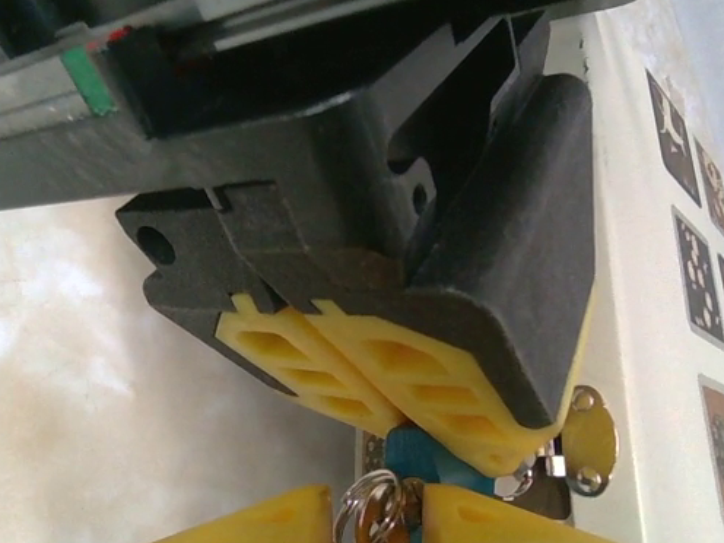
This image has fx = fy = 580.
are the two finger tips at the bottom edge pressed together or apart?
they're apart, with some metal rings showing in the gap.
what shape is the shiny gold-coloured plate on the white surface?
rounded, roughly oval
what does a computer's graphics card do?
it handles the work of drawing images and video for the screen.
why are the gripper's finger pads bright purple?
they're not purple, they're yellow
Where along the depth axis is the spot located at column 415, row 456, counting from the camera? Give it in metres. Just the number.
0.096
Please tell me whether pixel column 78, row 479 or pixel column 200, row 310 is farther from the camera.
pixel column 78, row 479
